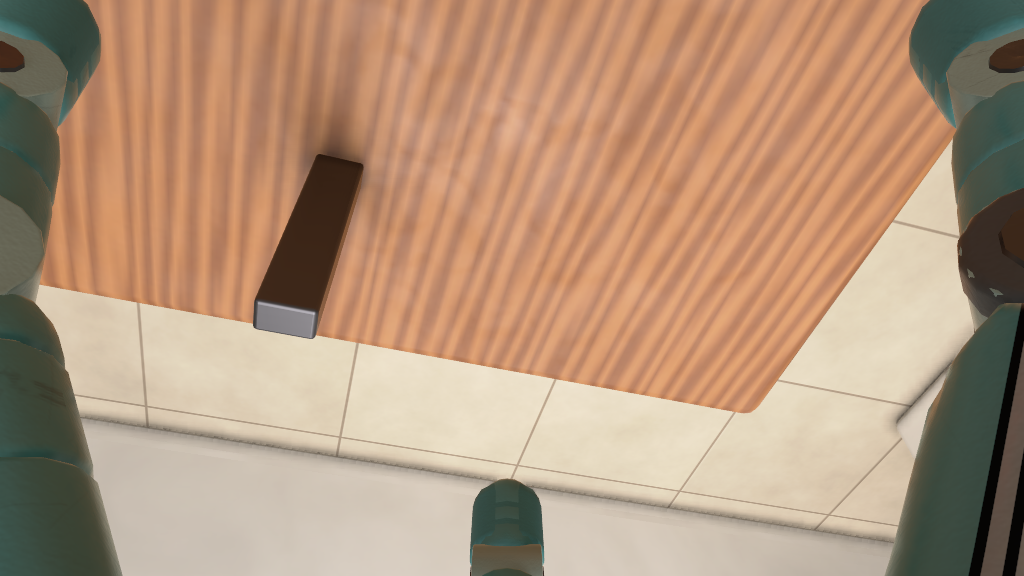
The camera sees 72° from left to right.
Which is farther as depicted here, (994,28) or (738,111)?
(738,111)

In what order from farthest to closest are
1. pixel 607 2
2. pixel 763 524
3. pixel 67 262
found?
pixel 763 524, pixel 67 262, pixel 607 2

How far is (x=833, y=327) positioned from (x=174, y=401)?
149.3 centimetres

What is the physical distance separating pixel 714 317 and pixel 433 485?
4.793 feet

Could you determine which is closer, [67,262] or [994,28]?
[994,28]

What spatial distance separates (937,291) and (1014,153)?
1.60 meters

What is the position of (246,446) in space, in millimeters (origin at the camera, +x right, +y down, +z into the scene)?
(-647, 386, 1709)

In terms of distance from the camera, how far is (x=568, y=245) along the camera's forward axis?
38.9 cm

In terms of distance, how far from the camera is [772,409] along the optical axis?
1.68 meters

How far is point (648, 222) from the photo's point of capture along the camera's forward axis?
0.38 m

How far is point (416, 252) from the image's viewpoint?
15.36 inches

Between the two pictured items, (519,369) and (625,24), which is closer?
(625,24)

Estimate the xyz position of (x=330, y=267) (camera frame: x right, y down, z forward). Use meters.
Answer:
(-0.074, -0.008, 0.286)

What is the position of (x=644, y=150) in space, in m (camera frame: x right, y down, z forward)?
(0.067, -0.069, 0.353)

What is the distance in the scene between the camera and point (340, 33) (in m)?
0.31

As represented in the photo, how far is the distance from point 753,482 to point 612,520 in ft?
1.27

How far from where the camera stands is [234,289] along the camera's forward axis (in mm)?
405

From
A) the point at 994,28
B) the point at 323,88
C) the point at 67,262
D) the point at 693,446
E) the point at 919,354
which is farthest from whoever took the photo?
the point at 693,446

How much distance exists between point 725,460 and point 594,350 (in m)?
1.50

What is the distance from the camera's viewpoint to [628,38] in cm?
31.7

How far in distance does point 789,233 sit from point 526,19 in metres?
0.19

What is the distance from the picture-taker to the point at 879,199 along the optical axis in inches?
14.66

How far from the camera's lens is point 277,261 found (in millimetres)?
280
